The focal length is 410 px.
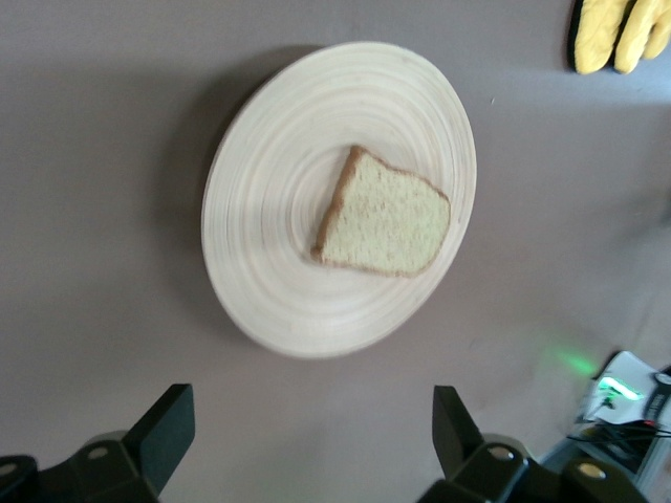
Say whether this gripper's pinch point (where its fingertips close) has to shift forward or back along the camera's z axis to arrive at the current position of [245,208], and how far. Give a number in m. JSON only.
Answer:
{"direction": "forward", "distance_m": 0.177}

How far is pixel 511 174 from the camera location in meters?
0.564

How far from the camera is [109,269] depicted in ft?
1.070

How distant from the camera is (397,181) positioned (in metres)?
0.408

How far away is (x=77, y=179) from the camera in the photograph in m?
0.292

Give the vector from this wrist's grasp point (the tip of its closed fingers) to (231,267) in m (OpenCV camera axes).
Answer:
(-0.082, -0.052, 0.183)

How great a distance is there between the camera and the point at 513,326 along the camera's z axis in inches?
28.62

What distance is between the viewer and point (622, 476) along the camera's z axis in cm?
9.7

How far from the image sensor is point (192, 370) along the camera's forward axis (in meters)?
0.403

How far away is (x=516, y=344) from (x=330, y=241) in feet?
1.739

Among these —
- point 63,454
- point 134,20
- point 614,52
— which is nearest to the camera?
point 134,20

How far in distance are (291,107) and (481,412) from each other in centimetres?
69.7

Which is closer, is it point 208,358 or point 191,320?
point 191,320

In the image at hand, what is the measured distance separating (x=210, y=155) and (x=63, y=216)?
0.387ft

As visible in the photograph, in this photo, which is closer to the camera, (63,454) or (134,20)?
(134,20)

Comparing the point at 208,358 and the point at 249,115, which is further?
the point at 208,358

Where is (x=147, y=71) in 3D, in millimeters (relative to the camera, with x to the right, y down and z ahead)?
(-139, -134, 292)

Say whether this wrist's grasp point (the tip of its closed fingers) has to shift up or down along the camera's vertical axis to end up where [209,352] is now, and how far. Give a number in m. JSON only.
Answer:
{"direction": "down", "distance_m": 0.035}

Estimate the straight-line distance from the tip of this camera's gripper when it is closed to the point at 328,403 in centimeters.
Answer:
39.0

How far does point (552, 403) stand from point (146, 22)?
108.9 centimetres

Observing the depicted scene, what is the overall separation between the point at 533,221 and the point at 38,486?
66.8cm

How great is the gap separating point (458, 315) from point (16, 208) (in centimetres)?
54.6

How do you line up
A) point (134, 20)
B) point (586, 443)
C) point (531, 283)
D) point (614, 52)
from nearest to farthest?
point (134, 20) < point (614, 52) < point (531, 283) < point (586, 443)

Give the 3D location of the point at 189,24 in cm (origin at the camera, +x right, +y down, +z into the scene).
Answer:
(-11.0, -17.0, 29.6)

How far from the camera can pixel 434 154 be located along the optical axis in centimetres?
43.0

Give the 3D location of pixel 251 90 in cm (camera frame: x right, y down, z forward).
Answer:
(-7.4, -13.9, 33.9)

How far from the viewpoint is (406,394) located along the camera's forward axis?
2.031ft
